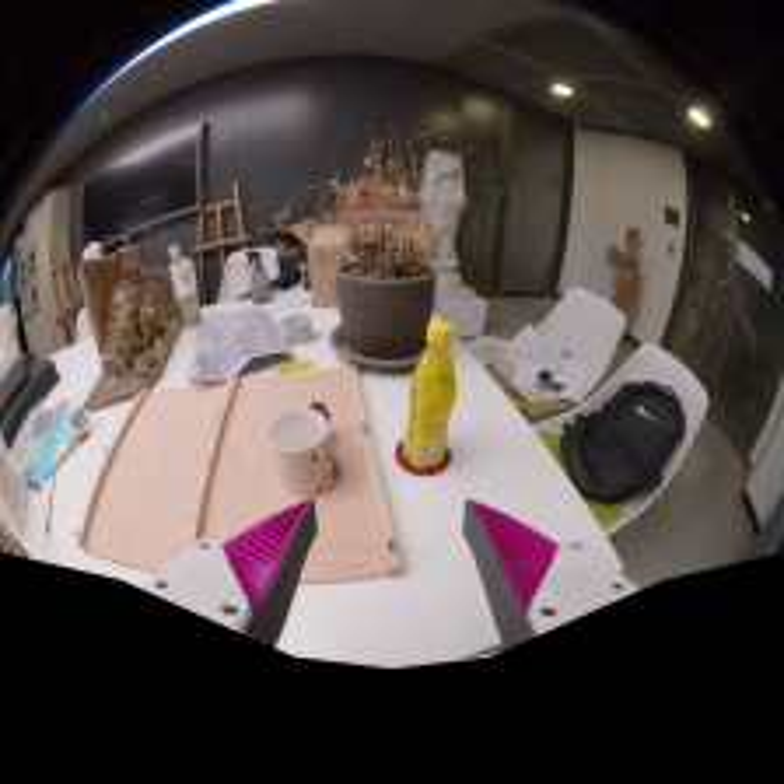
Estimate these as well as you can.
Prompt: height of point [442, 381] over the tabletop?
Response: ~6.6 in

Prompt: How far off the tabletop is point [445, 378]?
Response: ~6.7 in

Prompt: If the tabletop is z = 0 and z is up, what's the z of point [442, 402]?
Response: ~5.5 in

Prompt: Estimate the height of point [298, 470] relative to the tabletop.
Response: ~2.4 in

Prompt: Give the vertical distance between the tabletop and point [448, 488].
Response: ~0.0 in

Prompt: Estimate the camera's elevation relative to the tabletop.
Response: ~14.9 in

